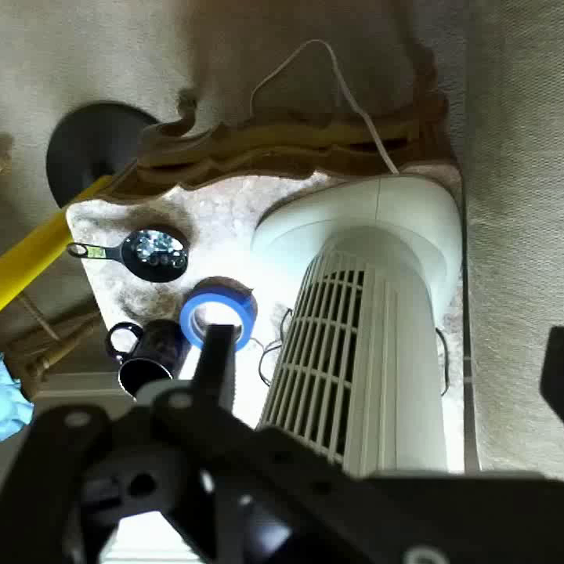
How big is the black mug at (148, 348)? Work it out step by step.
Physical size ~ 10.1 cm
Edges: (119, 363), (182, 333)
Size in pixels = sqrt((182 - 119)**2 + (363 - 333)**2) = 70 px
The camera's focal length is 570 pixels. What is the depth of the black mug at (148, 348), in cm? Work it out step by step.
Distance = focal length * physical size / size in pixels = 570 * 10.1 / 70 = 82.2 cm
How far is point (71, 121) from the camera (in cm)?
131.0
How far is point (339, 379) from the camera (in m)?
0.410
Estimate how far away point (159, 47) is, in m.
1.207
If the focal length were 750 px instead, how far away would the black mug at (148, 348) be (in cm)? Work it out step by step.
Distance = focal length * physical size / size in pixels = 750 * 10.1 / 70 = 108.2 cm
